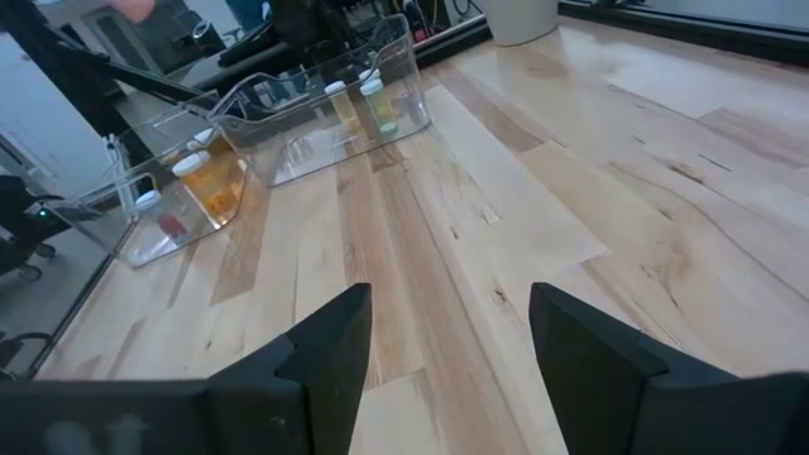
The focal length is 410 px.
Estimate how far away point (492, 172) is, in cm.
38.9
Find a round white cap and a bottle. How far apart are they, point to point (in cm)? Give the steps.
Round white cap: at (149, 197), depth ~ 47.0 cm
Bottle: at (372, 89), depth ~ 47.4 cm
Difference in the image plane ~ 28.6 cm
Depth difference = 47.4 - 47.0 = 0.4 cm
Straight-line distance = sqrt(difference in the image plane**2 + depth difference**2) = sqrt(28.6**2 + 0.4**2) = 28.6 cm
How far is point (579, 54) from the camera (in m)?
0.524
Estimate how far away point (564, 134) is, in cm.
39.4
